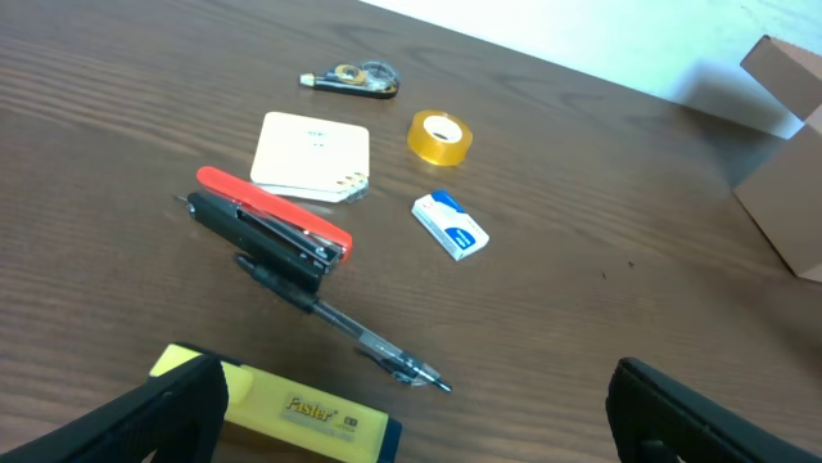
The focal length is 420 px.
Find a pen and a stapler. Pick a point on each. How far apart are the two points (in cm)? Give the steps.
Pen: pixel (412, 372), depth ≈ 22.7 cm
Stapler: pixel (301, 245), depth ≈ 24.3 cm
Gap in the image plane ≈ 9.5 cm
Depth gap = 24.3 - 22.7 = 1.6 cm
Total distance = √(gap in the image plane² + depth gap²) = √(9.5² + 1.6²) = 9.6 cm
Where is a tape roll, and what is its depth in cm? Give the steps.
Position in the image: (441, 136)
Edge pixels: (411, 124), (466, 152)
Apparent size = √((466 - 411)² + (152 - 124)²) = 62 px
Physical size ≈ 5.3 cm
Distance = focal length × physical size / apparent size = 420 × 5.3 / 62 = 35.9 cm
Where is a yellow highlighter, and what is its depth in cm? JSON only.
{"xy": [278, 407], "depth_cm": 18.9}
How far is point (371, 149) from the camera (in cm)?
34.9
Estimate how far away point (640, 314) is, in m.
0.320
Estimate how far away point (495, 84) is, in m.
0.500
